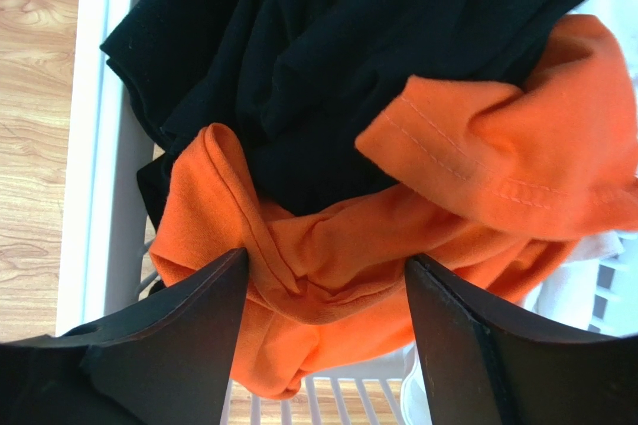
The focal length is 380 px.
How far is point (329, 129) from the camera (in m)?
0.135
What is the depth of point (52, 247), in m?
0.283
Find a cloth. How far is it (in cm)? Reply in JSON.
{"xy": [506, 192], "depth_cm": 11.7}
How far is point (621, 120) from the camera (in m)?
0.124
